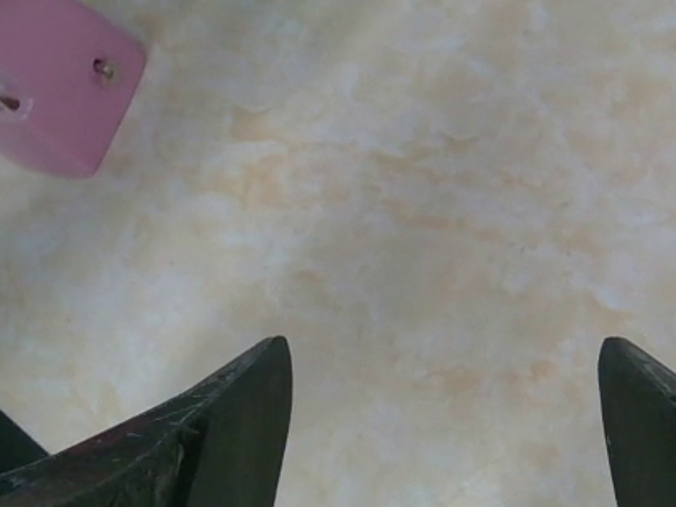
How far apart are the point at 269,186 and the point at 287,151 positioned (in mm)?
27

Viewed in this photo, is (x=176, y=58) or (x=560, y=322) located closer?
(x=560, y=322)

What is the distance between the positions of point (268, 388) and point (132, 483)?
0.051 m

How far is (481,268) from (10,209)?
339 mm

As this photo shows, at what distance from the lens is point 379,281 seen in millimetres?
443

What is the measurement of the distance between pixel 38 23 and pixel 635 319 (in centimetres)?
40.6

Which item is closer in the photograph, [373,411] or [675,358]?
[675,358]

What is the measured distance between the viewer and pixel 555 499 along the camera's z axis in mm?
372

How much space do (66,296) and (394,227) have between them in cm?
22.6

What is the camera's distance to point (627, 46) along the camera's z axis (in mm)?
442

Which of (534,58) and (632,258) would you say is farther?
(534,58)

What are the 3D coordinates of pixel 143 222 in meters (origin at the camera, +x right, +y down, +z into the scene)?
(-0.128, -0.021, 0.510)

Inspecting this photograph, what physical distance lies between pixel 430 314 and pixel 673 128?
0.628 ft

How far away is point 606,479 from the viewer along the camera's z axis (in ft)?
1.203

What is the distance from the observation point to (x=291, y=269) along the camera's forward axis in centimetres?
46.5

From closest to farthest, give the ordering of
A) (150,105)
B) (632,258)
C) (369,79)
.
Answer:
1. (632,258)
2. (369,79)
3. (150,105)

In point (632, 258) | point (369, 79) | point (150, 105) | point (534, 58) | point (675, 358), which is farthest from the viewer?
point (150, 105)

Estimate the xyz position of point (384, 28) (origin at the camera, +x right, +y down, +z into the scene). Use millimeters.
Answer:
(34, -159, 502)

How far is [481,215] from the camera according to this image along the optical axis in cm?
43.6

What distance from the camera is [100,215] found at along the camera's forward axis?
0.522 m

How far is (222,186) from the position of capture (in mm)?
500

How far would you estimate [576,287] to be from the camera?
0.404 meters

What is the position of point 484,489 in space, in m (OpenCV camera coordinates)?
(0.082, 0.131, 0.386)
